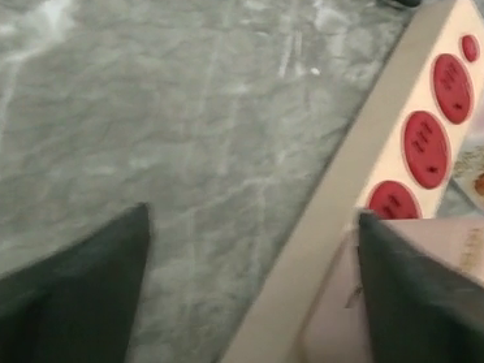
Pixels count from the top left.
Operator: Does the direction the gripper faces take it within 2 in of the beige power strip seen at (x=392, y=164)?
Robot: no
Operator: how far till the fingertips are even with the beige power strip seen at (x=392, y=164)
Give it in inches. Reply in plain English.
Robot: The beige power strip seen at (x=392, y=164): 2.3 in.
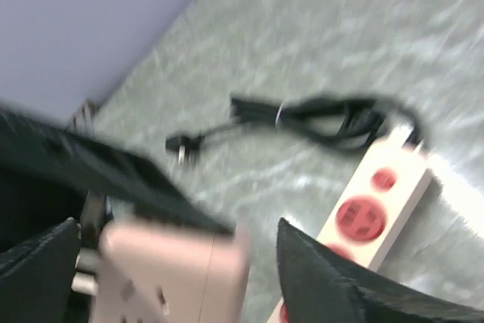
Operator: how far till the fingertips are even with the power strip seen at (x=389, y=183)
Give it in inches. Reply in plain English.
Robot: The power strip seen at (x=389, y=183): 4.2 in.
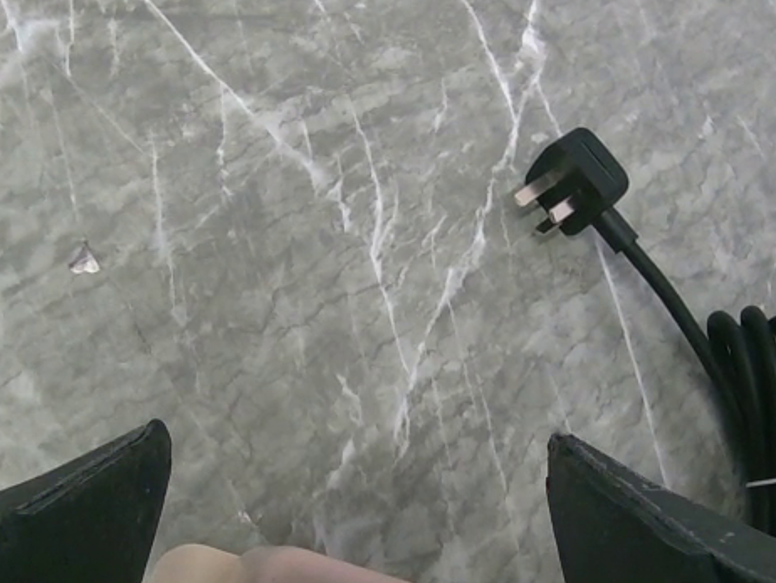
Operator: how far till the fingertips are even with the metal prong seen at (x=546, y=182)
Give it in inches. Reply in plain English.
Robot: The metal prong seen at (x=546, y=182): 6.0 in.
